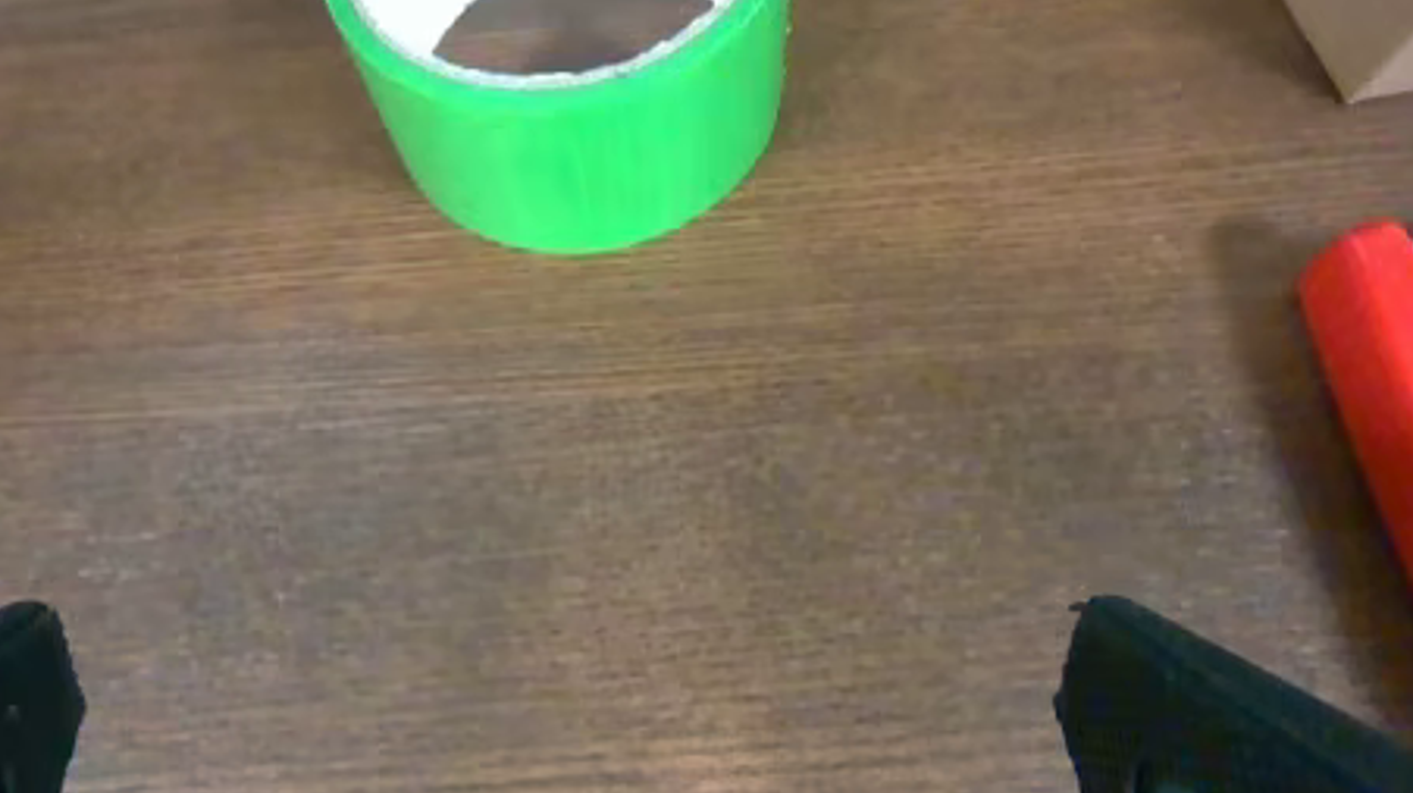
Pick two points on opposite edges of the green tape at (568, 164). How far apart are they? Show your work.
Real size ≈ 8.2 cm
Edge pixels: (330, 9), (787, 9)
Size in the image = 787 - 330 = 457 px
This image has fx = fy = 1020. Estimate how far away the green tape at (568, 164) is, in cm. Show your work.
Depth = focal length · real size / size in the image = 1020 · 8.2 / 457 = 18.3 cm
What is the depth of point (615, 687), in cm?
17.2
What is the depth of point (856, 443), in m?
0.19
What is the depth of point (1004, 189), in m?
0.21
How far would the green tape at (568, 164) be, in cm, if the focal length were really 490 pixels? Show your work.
Depth = focal length · real size / size in the image = 490 · 8.2 / 457 = 8.8 cm
